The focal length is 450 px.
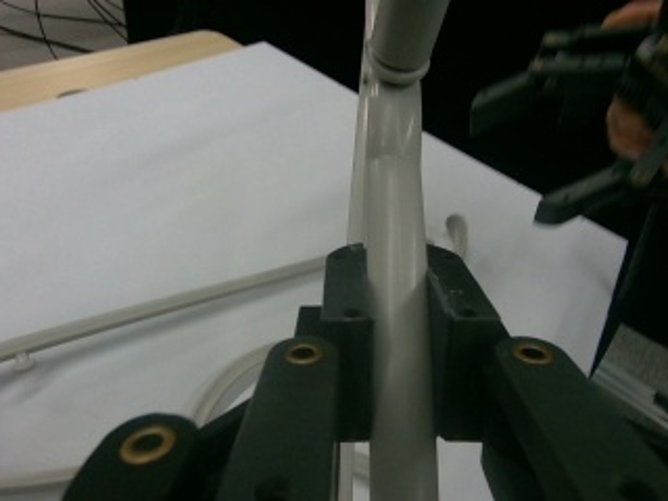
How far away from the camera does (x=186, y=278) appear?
0.313 metres

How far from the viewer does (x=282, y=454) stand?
0.052m

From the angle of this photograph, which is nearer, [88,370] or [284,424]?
[284,424]

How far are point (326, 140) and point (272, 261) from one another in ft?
0.593

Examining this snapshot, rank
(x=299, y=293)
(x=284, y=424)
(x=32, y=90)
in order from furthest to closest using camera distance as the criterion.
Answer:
1. (x=32, y=90)
2. (x=299, y=293)
3. (x=284, y=424)

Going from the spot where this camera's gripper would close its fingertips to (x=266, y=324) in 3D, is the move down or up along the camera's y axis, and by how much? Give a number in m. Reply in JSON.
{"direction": "down", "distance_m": 0.042}

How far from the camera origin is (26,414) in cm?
23.4

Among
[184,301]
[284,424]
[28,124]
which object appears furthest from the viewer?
[28,124]

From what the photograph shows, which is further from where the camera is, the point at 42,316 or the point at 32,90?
the point at 32,90

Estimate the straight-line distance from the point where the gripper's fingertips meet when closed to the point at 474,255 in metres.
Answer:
0.304

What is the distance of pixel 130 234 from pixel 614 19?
0.334 meters

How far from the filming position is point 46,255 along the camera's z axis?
300 mm

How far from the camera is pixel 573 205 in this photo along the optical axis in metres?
0.215

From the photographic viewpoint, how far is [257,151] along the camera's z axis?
429 mm

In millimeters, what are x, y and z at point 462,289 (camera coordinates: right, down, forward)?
(25, 8, 87)

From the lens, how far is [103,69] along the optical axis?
0.494 m

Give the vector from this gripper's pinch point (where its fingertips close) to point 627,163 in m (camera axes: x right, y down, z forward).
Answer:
(0.135, -0.052, 0.110)

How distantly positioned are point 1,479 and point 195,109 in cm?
34.2

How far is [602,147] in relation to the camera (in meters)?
0.798

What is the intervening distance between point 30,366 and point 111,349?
40 millimetres

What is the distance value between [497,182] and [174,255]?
34.3 cm

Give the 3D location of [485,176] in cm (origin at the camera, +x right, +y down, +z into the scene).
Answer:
(16.7, -8.1, 49.0)

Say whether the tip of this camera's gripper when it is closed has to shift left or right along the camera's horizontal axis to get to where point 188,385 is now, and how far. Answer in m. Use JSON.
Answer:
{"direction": "left", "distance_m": 0.097}

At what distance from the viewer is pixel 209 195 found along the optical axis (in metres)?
0.374

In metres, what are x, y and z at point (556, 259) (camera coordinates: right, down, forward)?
(0.211, 0.009, 0.420)

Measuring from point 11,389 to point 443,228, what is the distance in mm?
330
